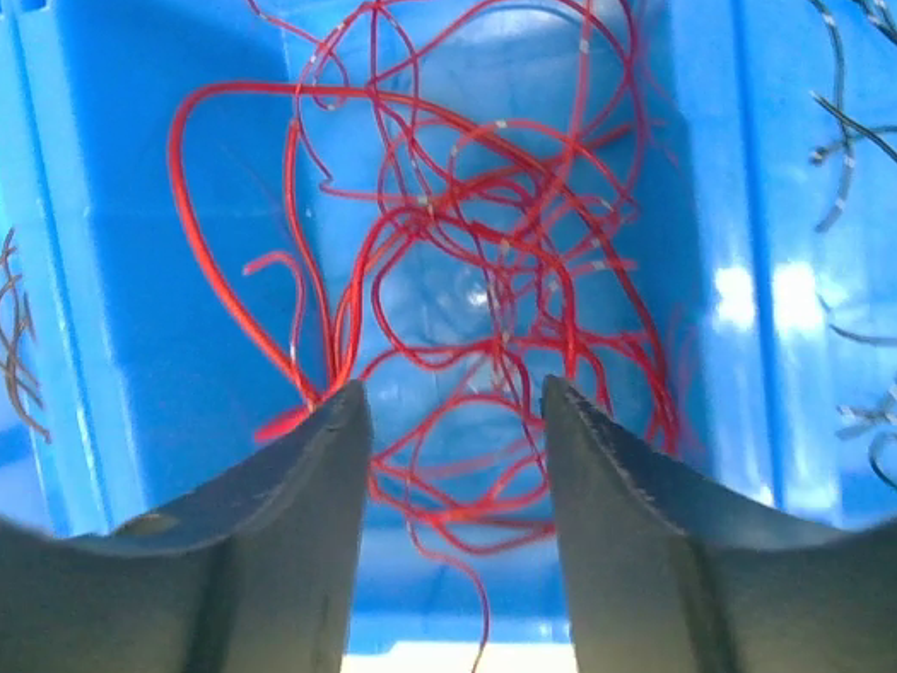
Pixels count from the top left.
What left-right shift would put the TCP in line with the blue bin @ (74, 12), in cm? 8.8 cm left.
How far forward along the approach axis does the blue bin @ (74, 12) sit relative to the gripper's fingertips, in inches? 2.7 in.
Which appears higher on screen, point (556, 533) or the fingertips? The fingertips.
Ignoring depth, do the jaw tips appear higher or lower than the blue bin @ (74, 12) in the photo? Lower.
